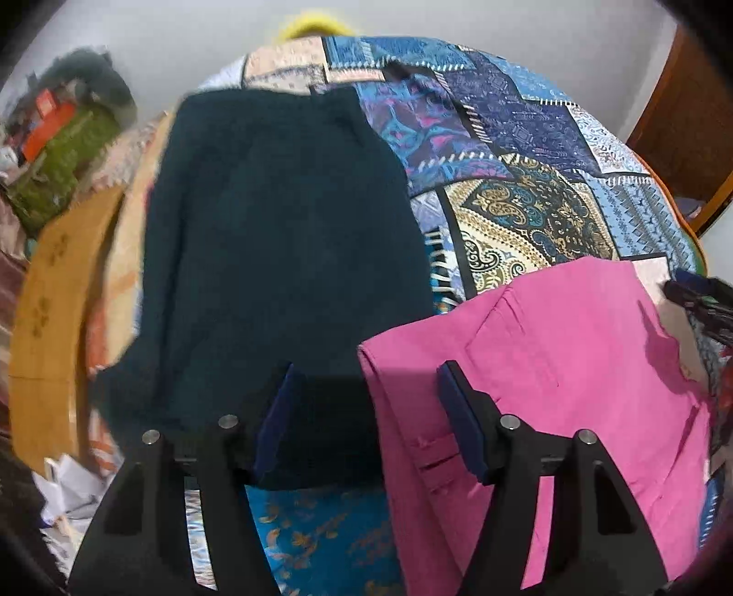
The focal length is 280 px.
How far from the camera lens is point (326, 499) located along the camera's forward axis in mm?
136

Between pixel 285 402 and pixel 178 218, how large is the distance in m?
0.159

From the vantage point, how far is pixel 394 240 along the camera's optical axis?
0.161 metres

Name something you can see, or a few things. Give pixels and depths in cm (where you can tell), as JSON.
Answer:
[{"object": "dark garment", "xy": [280, 257], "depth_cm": 16.3}, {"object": "wooden board", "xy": [51, 312]}]

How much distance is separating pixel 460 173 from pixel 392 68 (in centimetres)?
26.8

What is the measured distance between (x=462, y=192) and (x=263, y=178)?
0.147m

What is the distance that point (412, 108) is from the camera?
33.0 cm

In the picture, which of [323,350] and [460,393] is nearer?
[460,393]

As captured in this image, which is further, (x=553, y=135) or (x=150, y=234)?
(x=553, y=135)

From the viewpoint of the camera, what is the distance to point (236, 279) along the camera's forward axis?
6.33 inches

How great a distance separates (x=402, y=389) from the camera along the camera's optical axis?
0.109m

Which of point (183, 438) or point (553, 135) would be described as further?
point (553, 135)

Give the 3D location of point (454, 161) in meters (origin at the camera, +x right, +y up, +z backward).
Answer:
(0.080, 0.123, -0.230)

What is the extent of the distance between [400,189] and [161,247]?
174 mm

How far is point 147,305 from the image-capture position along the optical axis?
0.151m

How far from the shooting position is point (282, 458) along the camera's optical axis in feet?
0.417

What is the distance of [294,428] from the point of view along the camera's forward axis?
0.424 ft

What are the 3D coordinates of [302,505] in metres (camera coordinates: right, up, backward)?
(-0.042, -0.135, -0.140)
